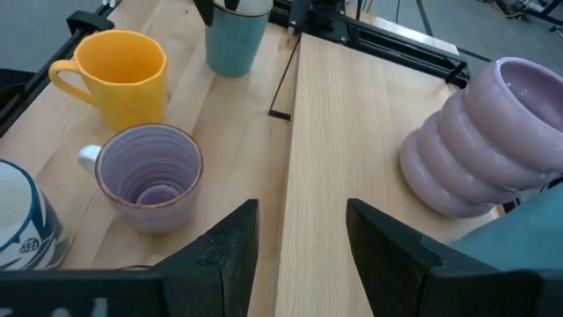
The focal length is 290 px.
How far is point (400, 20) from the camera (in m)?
2.737
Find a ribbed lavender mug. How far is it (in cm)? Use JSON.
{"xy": [145, 166], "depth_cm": 29.4}
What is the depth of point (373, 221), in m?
0.085
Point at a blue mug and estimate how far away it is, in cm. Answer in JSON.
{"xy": [33, 245], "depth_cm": 20.6}
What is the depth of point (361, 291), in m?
0.188
